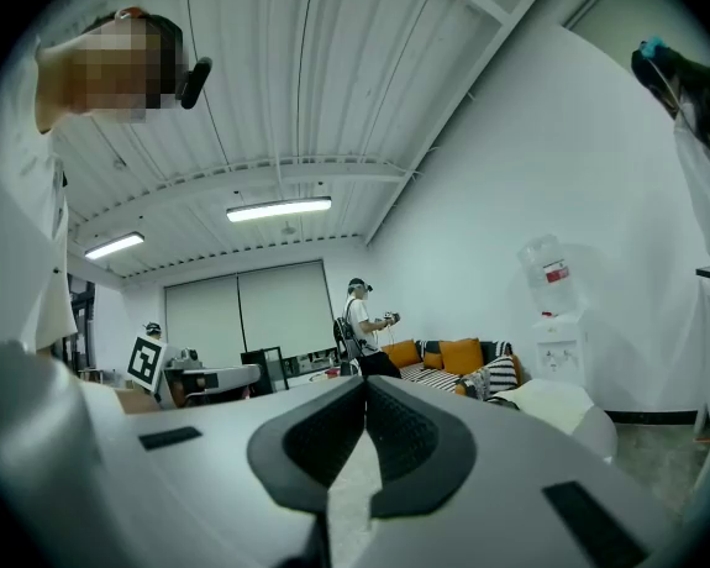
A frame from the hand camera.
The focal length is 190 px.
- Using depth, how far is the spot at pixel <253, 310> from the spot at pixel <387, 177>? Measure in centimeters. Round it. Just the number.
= 323
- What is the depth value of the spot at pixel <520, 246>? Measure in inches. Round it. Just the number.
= 43
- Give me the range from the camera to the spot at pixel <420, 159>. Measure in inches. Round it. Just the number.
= 71
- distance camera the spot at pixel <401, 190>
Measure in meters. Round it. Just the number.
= 2.51
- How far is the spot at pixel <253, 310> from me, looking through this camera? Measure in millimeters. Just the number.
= 3344
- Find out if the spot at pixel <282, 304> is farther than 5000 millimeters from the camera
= No.
